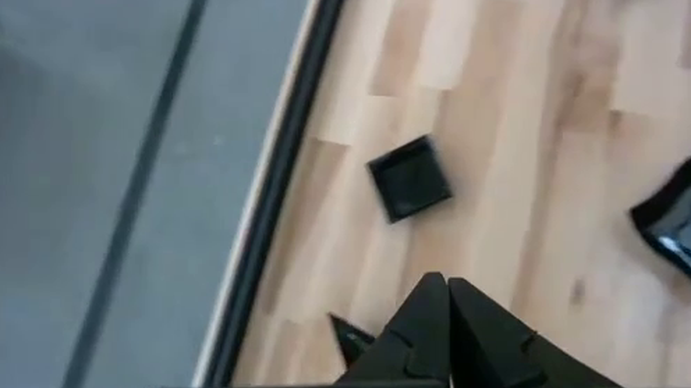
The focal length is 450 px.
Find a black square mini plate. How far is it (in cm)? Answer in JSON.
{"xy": [408, 173], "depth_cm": 39.9}
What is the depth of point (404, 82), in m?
0.427
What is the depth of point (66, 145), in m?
1.720
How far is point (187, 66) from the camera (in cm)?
161.9
